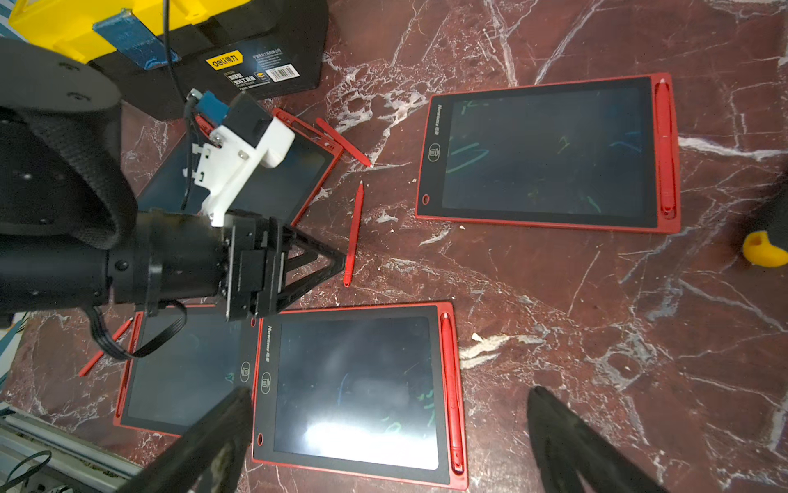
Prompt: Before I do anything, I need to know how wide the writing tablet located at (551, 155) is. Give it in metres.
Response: 0.143 metres.

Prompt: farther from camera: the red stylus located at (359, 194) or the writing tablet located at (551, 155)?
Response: The red stylus.

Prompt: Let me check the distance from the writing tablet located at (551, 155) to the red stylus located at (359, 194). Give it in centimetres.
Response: 20.5 centimetres.

